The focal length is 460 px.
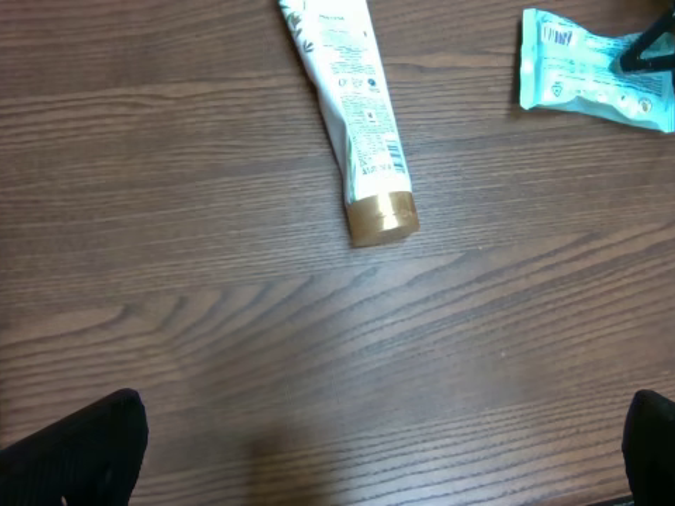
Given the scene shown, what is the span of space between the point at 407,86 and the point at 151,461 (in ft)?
1.109

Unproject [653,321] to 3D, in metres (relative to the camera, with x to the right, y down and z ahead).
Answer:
(0.256, 0.055, 0.347)

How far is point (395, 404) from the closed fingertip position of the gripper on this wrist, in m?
0.259

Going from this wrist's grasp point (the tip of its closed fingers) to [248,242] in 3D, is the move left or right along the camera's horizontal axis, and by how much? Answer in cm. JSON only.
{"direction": "left", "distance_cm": 7.3}

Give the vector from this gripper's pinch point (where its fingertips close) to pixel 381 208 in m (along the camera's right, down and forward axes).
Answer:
(0.022, -0.063, 0.208)

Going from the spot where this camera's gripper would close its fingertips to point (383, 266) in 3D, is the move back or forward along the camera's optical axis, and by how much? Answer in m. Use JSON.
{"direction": "forward", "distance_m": 0.253}

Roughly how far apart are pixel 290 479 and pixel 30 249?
0.818ft

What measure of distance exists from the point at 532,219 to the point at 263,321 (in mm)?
223

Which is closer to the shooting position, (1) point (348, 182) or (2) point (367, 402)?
(1) point (348, 182)

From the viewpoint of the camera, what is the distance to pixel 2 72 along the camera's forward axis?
0.356 meters

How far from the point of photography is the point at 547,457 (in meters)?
0.337

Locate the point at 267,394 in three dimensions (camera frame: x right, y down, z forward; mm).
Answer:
(-50, 103, 337)

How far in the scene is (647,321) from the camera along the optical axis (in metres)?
0.346

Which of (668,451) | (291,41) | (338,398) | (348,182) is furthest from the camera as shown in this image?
(291,41)

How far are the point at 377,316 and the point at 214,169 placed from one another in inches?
6.51

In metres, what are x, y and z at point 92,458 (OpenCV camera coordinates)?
(-0.043, 0.036, 0.083)

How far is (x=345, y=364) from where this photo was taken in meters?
0.340

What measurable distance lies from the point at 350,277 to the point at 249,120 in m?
0.143

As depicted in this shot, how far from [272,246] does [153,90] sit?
0.149 metres

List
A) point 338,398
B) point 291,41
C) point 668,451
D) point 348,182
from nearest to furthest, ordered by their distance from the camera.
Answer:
point 668,451
point 348,182
point 338,398
point 291,41

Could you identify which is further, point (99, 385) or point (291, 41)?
point (291, 41)

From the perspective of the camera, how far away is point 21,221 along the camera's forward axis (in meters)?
0.346

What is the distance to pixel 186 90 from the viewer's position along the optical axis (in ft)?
1.172

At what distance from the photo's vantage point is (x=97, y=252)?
0.345 meters

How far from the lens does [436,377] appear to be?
1.117ft

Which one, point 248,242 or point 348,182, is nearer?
point 348,182

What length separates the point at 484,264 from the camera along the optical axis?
0.349 metres
